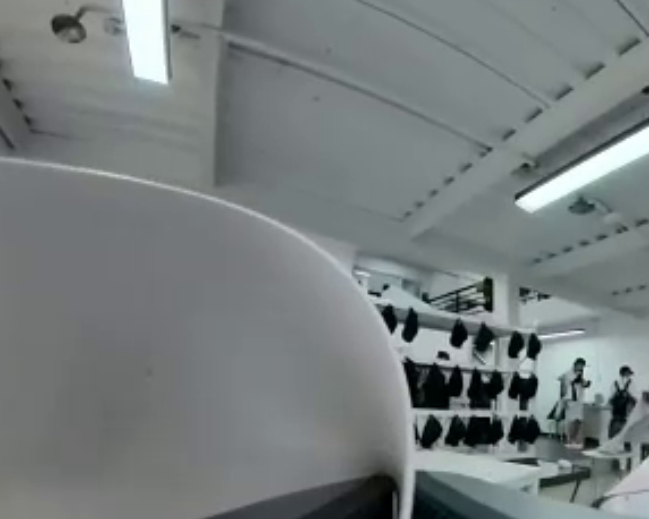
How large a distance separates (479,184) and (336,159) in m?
1.077

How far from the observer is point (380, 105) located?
6.685ft

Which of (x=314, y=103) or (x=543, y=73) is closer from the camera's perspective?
(x=543, y=73)

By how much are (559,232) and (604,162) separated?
1.572 metres

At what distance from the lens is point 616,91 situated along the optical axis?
4.154 feet

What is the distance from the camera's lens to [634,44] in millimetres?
1144

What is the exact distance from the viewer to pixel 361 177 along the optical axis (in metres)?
2.759

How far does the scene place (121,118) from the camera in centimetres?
237.9

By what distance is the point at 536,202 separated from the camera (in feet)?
6.646

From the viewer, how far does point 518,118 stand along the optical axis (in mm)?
1857

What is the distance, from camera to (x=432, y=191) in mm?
2747

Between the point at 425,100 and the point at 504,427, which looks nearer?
the point at 425,100

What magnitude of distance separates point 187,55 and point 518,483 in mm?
2858

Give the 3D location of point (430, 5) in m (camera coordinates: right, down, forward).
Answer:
(0.434, -1.199, 1.379)

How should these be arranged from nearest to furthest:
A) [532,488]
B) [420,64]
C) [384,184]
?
[532,488] → [420,64] → [384,184]

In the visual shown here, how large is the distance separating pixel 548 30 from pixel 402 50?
2.398 feet

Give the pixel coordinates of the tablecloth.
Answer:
(5, 400)

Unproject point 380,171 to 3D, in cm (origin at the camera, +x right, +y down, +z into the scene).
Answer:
(41.9, -69.9, 264.0)
